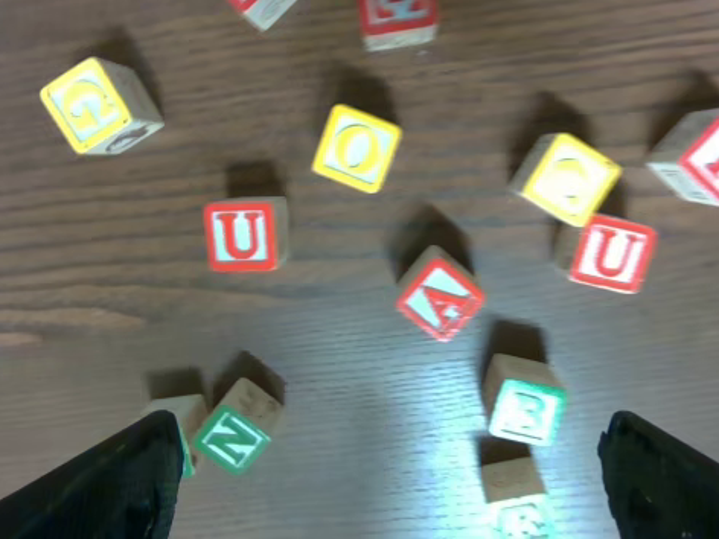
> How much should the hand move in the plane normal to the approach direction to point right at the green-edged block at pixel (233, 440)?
In the tool frame, pointing the fingers straight at the green-edged block at pixel (233, 440) calls for a shift of 7.4 centimetres to the left and 10.9 centimetres down.
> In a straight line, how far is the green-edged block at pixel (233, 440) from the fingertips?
Distance is 16.9 centimetres.
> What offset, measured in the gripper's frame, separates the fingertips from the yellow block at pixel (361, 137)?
1.0 centimetres to the left, 2.9 centimetres up and 13.7 centimetres forward, gripper frame.
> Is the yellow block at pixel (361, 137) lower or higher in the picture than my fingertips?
The yellow block at pixel (361, 137) is higher in the picture.
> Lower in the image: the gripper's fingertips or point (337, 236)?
The gripper's fingertips are lower in the image.
